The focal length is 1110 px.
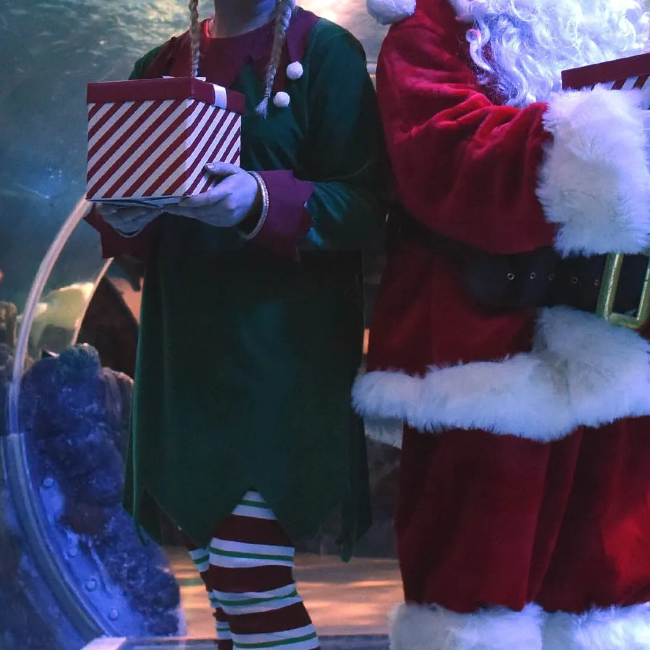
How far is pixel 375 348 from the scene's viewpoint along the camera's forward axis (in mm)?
1826

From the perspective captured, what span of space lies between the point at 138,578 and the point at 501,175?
117 inches

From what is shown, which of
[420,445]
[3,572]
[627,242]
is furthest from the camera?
[3,572]

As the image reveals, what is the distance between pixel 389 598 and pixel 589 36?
10.2 ft

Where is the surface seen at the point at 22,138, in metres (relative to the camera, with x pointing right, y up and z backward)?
(-0.92, 0.57, -3.40)

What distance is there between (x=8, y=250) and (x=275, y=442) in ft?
7.05

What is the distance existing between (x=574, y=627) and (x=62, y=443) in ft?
8.51

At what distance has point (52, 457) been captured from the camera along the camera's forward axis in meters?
3.97

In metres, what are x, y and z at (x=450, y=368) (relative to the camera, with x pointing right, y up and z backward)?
(0.19, -0.06, -1.70)

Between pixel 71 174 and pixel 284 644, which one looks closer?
pixel 284 644

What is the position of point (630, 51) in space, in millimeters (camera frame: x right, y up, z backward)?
(527, 473, -1865)

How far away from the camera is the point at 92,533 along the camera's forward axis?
407cm

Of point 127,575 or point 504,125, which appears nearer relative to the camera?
point 504,125

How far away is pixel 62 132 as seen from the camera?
3496 mm

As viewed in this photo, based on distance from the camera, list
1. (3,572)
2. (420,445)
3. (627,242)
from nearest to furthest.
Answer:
1. (627,242)
2. (420,445)
3. (3,572)

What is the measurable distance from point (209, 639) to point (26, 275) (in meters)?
1.39

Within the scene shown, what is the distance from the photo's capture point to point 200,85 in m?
1.58

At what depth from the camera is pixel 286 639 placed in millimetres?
1835

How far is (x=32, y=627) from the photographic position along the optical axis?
12.1 ft

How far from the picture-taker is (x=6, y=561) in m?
3.64

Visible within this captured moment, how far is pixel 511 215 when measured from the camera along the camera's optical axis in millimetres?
1565

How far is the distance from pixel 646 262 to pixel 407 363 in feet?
1.32
